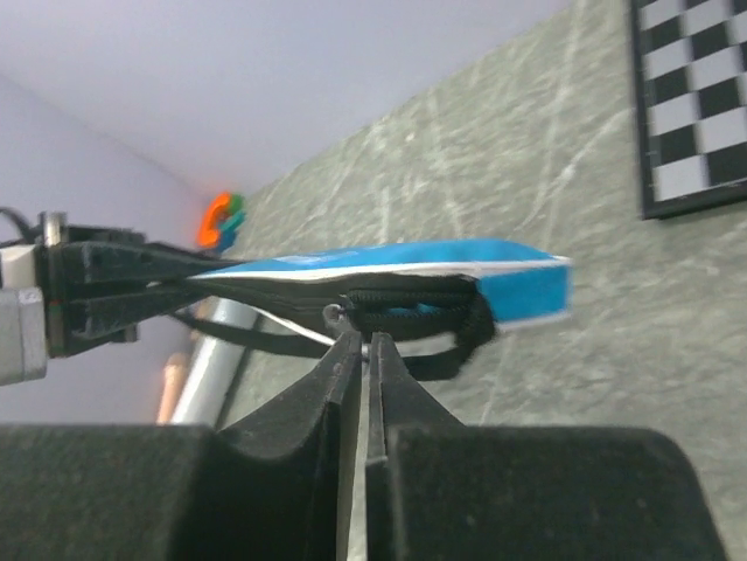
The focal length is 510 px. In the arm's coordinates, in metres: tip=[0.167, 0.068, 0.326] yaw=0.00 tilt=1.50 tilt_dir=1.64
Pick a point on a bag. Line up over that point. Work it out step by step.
Bag: pixel (445, 295)
Spot straight below the gripper: (690, 501)
Error right in the picture ≈ -0.008 m
Error up in the picture ≈ 0.046 m
Picture right, in the arm's axes = (cos(yaw), sin(yaw)) = (cos(0.00), sin(0.00)) = (1.000, 0.000)
Picture up, in the arm's axes = (-sin(yaw), cos(yaw)) = (0.000, 1.000)
Move = error right × picture right + error up × picture up = -0.008 × (1.000, 0.000) + 0.046 × (0.000, 1.000) = (-0.008, 0.046) m
New position = tip + move = (0.167, 0.068) + (-0.008, 0.046) = (0.159, 0.114) m
Length of the move = √((-0.008)² + 0.046²) = 0.047 m
Lined up to begin with (within 0.02 m)? 0.047 ≥ 0.02, so no
